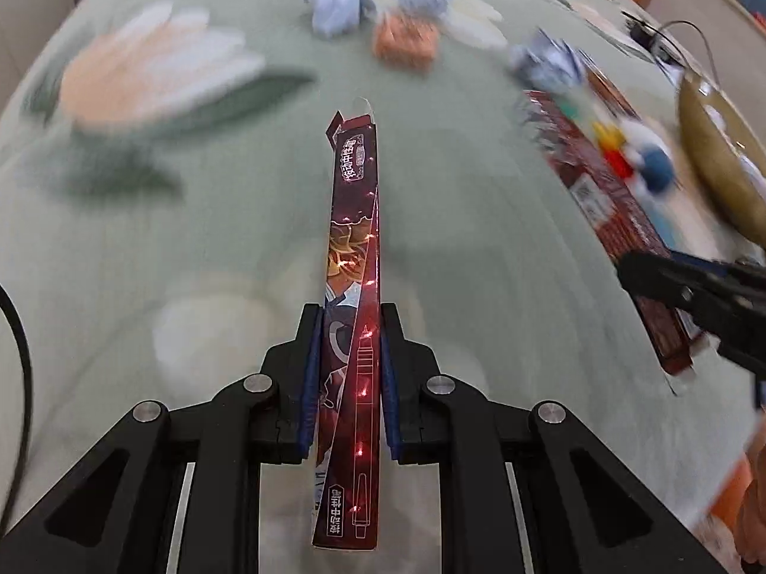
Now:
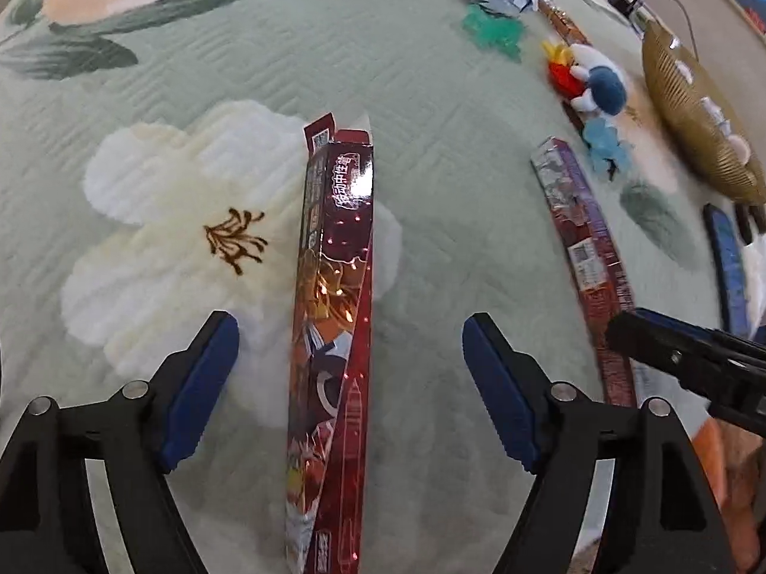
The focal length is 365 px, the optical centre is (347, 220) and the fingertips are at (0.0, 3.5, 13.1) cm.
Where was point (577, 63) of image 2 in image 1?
[628, 142]
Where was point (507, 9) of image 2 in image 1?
[557, 88]
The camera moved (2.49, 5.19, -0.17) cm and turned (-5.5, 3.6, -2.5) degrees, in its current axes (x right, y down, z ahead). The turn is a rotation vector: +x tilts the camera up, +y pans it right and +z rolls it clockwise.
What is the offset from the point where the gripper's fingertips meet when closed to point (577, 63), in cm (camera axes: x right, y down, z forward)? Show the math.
Match in image 1: (628, 142)
Lens distortion: too large to triangulate
Estimated depth ~ 21.7 cm
Right of the camera ~ 17.4 cm
Down from the camera ~ -12.0 cm
From the fingertips = (right, down, depth) - fingertips = (17.4, -12.0, 21.7) - (0.0, 3.5, 13.1) = (17.4, -15.5, 8.6) cm
Between the fingers? no
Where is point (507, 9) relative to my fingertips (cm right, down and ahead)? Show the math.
Match in image 1: (557, 88)
Lens distortion: too large to triangulate
Estimated depth ~ 24.0 cm
Right of the camera ~ 13.0 cm
Down from the camera ~ -17.2 cm
From the fingertips = (right, down, depth) - fingertips = (13.0, -17.2, 24.0) - (0.0, 3.5, 13.1) = (13.0, -20.7, 10.9) cm
Between the fingers? no
